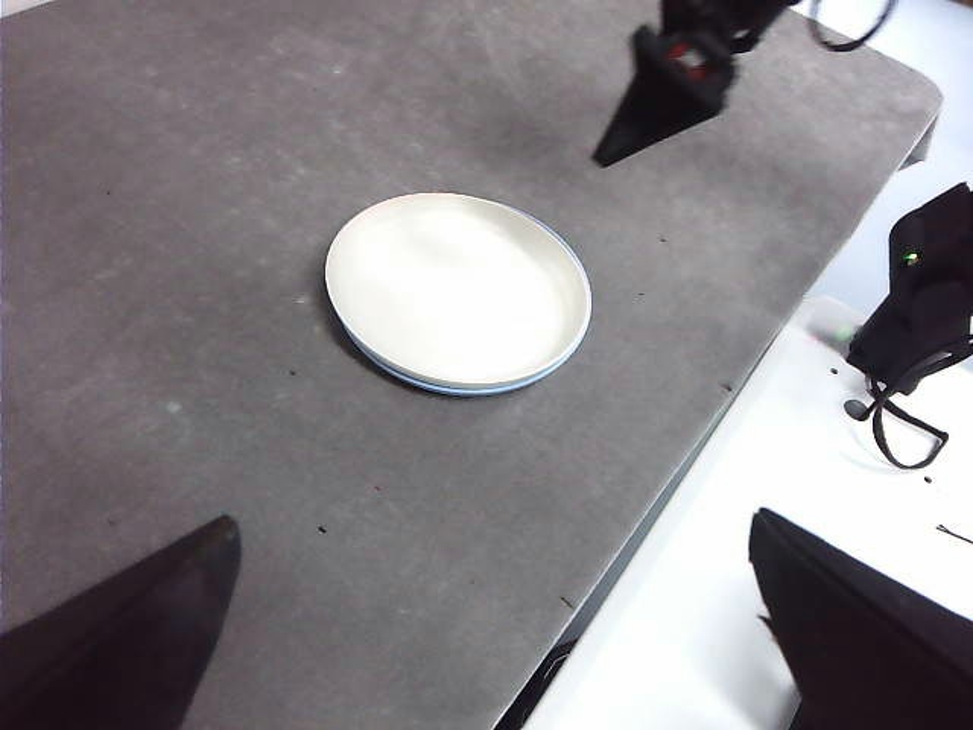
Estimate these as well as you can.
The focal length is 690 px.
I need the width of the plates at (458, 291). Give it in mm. Something like 200 mm.
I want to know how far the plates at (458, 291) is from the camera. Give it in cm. Looks like 54.8 cm.
